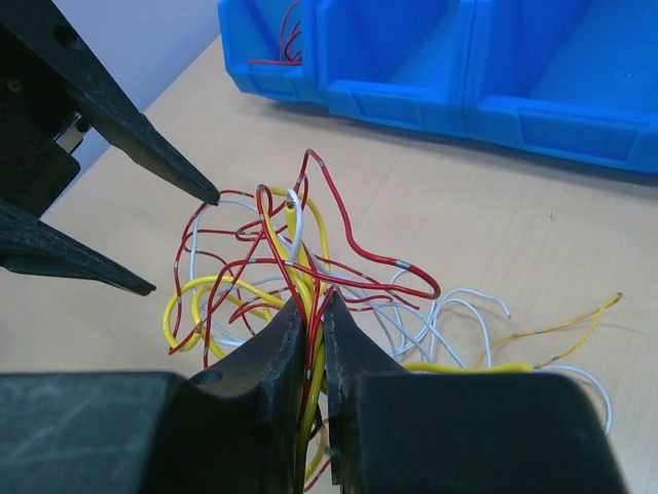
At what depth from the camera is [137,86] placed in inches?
27.08

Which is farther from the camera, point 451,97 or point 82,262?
point 451,97

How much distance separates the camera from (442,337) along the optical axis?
0.261 metres

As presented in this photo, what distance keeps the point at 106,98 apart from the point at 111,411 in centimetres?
16.3

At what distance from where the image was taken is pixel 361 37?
38.8cm

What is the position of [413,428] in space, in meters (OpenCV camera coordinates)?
(0.006, 0.014, 0.031)

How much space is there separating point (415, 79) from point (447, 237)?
0.204 meters

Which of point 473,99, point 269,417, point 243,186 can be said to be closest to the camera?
point 269,417

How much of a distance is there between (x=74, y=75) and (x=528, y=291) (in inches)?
10.32

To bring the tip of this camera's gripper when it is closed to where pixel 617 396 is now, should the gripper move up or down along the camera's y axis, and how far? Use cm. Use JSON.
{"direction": "down", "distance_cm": 5.6}

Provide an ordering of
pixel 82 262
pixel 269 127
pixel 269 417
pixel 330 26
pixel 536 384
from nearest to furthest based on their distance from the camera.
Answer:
pixel 536 384, pixel 269 417, pixel 82 262, pixel 330 26, pixel 269 127

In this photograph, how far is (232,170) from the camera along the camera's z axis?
0.463m

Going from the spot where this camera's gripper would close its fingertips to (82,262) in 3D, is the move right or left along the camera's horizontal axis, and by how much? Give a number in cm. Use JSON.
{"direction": "left", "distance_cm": 9.0}

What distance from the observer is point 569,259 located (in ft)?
0.841

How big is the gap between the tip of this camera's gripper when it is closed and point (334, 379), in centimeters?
7.5

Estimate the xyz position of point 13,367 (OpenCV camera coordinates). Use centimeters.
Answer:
(-32.7, 12.2, 41.4)

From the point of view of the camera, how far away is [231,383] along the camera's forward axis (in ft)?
0.232

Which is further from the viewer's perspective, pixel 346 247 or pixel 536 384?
pixel 346 247

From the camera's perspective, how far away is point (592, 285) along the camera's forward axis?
0.242m

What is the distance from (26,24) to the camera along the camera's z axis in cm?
14.4

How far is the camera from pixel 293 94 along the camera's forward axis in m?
0.423

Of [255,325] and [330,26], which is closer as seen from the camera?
[255,325]

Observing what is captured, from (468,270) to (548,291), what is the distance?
5.1 centimetres

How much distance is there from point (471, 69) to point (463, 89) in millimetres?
14

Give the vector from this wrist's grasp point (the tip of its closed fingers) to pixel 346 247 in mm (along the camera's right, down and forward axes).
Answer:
(18, -21, 185)

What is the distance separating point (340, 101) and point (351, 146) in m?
0.045

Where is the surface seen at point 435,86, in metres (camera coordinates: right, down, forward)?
(0.104, -0.162, 0.402)
